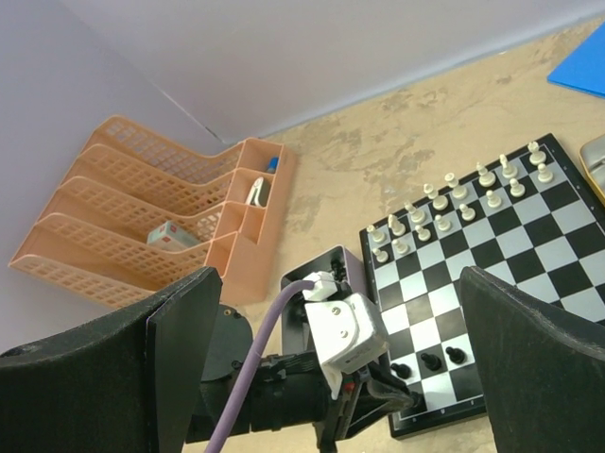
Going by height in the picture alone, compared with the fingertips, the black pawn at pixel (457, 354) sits lower.
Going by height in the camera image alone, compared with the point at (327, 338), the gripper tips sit higher.
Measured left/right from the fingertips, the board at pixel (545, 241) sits 8 inches to the right.
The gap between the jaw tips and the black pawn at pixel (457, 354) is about 12 inches.
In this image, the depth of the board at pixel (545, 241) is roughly 17 inches.
